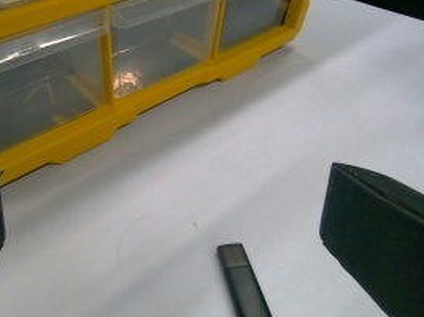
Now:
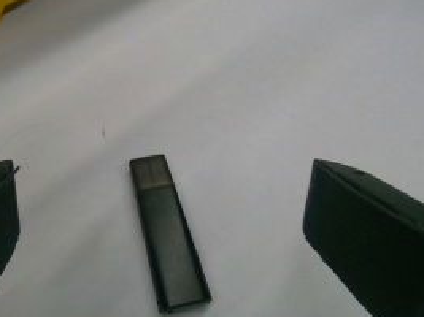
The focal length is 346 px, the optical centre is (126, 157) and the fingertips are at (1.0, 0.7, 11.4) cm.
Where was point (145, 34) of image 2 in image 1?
[217, 151]
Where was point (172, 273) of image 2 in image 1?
out of view
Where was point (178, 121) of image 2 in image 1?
[248, 218]
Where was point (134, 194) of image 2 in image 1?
[222, 270]
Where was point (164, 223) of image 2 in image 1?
[246, 292]
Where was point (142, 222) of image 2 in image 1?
[230, 291]
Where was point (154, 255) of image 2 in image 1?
[242, 313]
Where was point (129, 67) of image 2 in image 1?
[208, 176]
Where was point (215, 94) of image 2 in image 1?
[273, 199]
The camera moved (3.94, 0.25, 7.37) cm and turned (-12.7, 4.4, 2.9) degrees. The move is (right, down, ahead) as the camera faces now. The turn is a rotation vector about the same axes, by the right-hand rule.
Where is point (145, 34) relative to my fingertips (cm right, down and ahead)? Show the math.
In image 1: (217, 151)
Lens distortion: small
With the camera's turn undone = (217, 151) rotated by (12.7, -4.4, -2.9) degrees = (189, 69)
Disparity in x = 189 - 145 = 44 px
Pixels from centre = 189 - 126 = 63 px
Depth = (focal length × move right - pixels from centre × move ahead) / disparity = (346 × 3.94 - 63 × 7.37) / 44 = (1363.24 - 464.31) / 44 = 898.93 / 44 = 20.4 cm
Right of the camera = (x - centre x) × depth / focal length = (145 - 126) × 20.4 / 346 = 1.1 cm
Down from the camera = (y - centre y) × depth / focal length = (34 - 157) × 20.4 / 346 = -7.3 cm
From the fingertips = (right, down, depth) - fingertips = (1.1, -7.3, 20.4) - (1.0, 0.7, 11.4) = (0.1, -8.0, 9.0) cm
If I closed now, would that point be between the fingertips? no
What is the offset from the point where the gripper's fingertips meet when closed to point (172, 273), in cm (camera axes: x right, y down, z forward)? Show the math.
In image 1: out of view, so can't triangulate
Estimated depth ≈ 12.0 cm
Right of the camera = (x - centre x) × depth / focal length = (172 - 126) × 12.0 / 346 = 1.6 cm
Down from the camera = (y - centre y) × depth / focal length = (273 - 157) × 12.0 / 346 = 4.0 cm
From the fingertips = (right, down, depth) - fingertips = (1.6, 4.0, 12.0) - (1.0, 0.7, 11.4) = (0.6, 3.3, 0.6) cm
If I closed now, would that point be between the fingertips? no
